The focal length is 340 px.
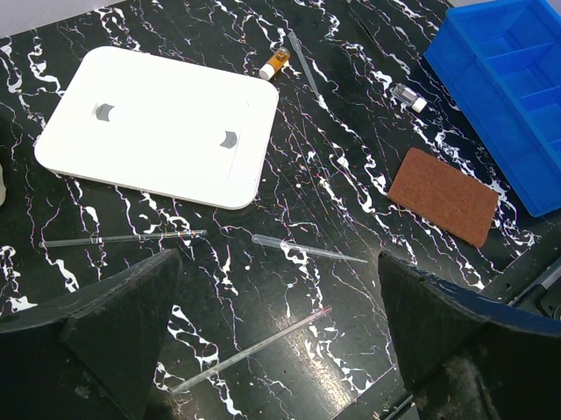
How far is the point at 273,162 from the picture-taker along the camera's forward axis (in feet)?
1.614

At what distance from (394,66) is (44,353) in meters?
0.646

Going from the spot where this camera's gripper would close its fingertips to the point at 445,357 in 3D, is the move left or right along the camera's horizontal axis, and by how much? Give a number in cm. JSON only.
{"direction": "right", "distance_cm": 4.5}

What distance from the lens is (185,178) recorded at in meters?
0.457

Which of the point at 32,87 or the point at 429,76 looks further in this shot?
the point at 429,76

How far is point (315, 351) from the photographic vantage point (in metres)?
0.402

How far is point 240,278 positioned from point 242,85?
11.50 inches

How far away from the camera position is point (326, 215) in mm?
469

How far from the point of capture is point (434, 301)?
0.311ft

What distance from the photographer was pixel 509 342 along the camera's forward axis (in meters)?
0.064

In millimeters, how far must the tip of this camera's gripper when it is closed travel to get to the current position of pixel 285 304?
285

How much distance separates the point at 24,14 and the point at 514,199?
79.5cm

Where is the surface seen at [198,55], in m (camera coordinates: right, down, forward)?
(-0.135, -0.256, 0.551)

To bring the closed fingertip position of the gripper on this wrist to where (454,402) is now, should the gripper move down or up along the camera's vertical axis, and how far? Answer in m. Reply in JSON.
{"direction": "down", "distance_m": 0.028}

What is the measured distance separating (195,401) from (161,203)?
0.240 meters

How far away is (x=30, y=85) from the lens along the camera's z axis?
1.619 ft

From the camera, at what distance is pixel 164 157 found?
18.44 inches

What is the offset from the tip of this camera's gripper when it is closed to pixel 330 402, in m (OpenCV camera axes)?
(0.057, 0.195, 0.234)

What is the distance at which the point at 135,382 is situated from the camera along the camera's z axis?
10.5cm

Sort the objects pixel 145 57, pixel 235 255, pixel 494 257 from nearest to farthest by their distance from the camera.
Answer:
1. pixel 235 255
2. pixel 494 257
3. pixel 145 57

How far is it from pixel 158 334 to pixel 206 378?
0.293 m

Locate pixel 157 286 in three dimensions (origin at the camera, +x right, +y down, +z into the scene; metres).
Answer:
(-0.045, 0.026, 0.122)

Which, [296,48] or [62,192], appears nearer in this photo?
[62,192]

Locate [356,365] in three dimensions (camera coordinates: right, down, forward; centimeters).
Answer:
(8.8, 18.0, 40.2)

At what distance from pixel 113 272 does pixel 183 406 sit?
17.3cm

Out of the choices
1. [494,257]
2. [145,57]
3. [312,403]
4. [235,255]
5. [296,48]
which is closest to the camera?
[312,403]
